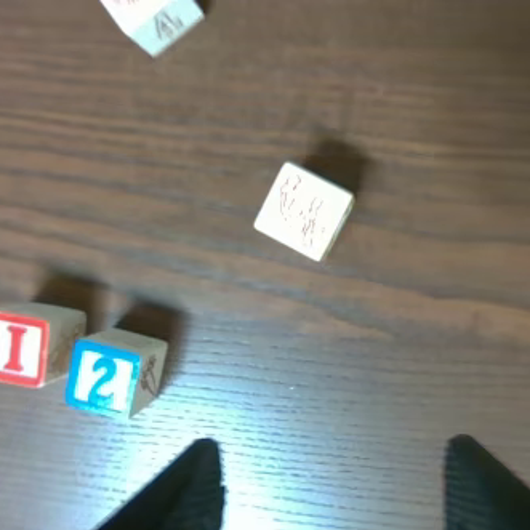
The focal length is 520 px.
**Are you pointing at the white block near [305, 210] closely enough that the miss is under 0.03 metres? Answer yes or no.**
yes

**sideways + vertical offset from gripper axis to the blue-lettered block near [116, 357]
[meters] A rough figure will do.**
left 0.09 metres; down 0.05 metres

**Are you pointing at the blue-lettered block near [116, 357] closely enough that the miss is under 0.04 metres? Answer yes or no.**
no

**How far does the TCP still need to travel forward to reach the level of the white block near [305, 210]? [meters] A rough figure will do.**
approx. 0.13 metres

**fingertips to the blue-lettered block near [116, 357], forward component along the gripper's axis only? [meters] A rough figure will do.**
approx. 0.11 metres

